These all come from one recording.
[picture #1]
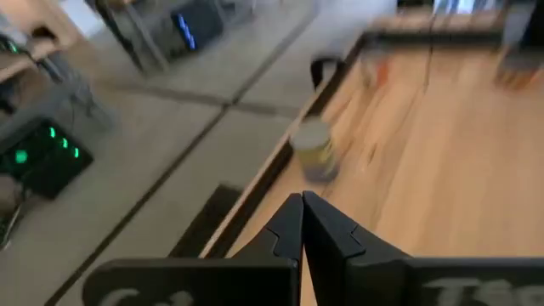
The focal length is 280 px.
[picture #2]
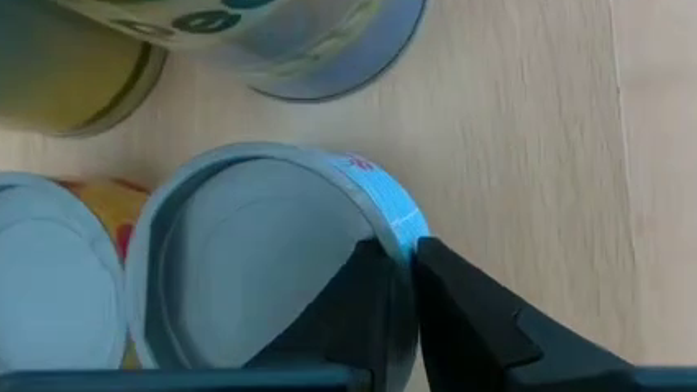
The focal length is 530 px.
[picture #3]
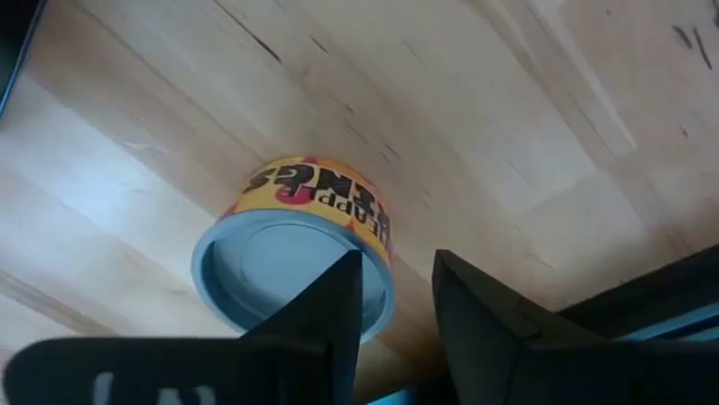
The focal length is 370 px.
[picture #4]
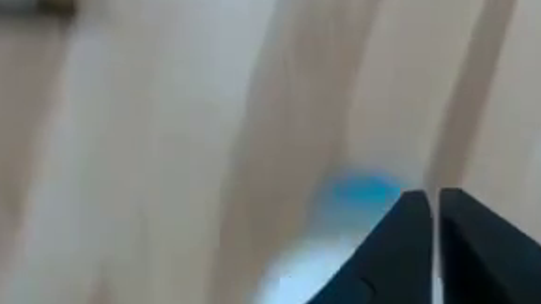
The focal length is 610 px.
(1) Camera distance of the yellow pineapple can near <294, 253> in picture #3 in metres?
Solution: The estimated depth of the yellow pineapple can near <294, 253> in picture #3 from the camera is 0.12 m.
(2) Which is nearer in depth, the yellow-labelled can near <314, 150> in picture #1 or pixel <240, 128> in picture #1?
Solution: Looking at the yellow-labelled can near <314, 150> in picture #1 and pixel <240, 128> in picture #1, what sits nearer the lens is the yellow-labelled can near <314, 150> in picture #1.
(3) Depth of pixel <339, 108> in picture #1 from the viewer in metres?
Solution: The distance from the camera to pixel <339, 108> in picture #1 comes out to 0.61 m.
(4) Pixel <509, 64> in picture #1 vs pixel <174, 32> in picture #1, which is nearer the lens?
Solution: Of pixel <509, 64> in picture #1 and pixel <174, 32> in picture #1, the one in front from the camera's view is pixel <509, 64> in picture #1.
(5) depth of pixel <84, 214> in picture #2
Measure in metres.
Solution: The camera sees pixel <84, 214> in picture #2 at a depth of 0.12 m.
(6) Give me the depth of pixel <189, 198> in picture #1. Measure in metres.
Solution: By my estimate, pixel <189, 198> in picture #1 is 1.76 m from the camera.
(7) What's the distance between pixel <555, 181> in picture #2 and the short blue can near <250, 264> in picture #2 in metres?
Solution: distance from pixel <555, 181> in picture #2 to the short blue can near <250, 264> in picture #2 is roughly 0.10 m
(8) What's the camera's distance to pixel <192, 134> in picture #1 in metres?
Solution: From the lens, pixel <192, 134> in picture #1 is about 2.23 m away.
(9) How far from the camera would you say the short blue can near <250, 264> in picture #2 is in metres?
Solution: The camera sees the short blue can near <250, 264> in picture #2 at a depth of 0.12 m.
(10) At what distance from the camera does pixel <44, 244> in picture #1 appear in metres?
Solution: The depth of pixel <44, 244> in picture #1 is 1.90 m.
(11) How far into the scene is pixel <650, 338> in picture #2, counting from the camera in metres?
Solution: The distance from the camera to pixel <650, 338> in picture #2 is 0.17 m.
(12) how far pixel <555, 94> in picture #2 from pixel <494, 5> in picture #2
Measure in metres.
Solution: The direct distance between pixel <555, 94> in picture #2 and pixel <494, 5> in picture #2 works out to 0.03 m.
